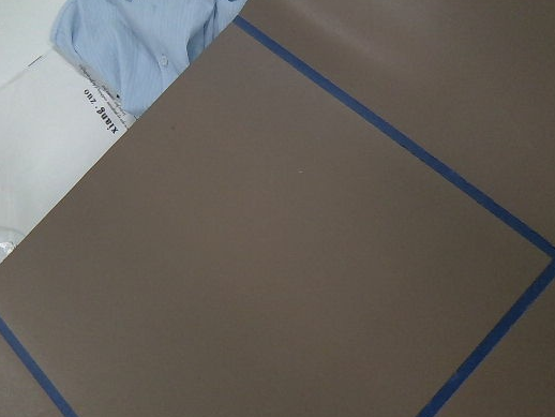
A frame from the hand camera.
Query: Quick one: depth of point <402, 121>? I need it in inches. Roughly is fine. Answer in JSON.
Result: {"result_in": 19}
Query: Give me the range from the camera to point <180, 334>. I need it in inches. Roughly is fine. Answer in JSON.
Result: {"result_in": 18}
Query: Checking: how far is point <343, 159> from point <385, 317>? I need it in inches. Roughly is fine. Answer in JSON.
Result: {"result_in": 6}
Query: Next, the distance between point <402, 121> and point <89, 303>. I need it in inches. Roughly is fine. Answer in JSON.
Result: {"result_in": 14}
